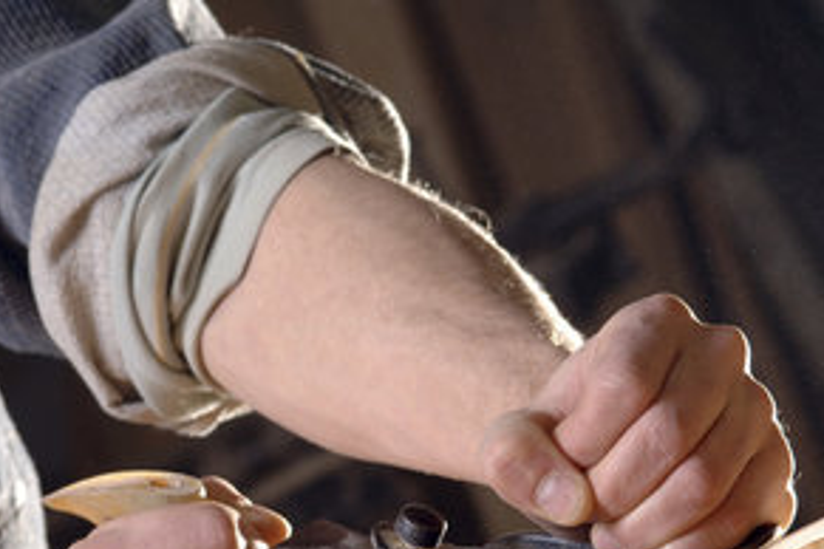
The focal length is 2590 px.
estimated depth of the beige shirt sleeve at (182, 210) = 1118 millimeters
